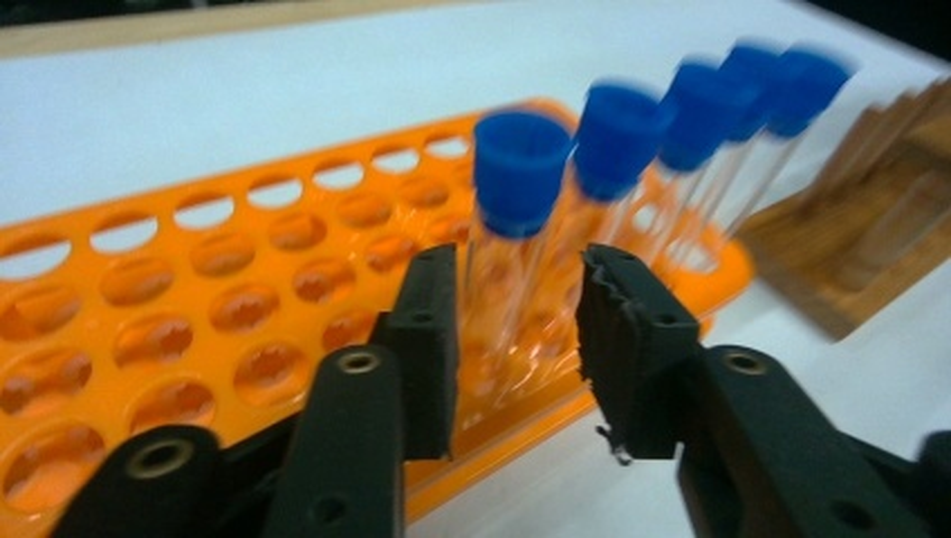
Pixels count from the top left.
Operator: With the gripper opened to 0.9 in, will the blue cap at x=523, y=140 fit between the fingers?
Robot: Yes
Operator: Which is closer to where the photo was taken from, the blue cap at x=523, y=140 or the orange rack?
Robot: blue cap
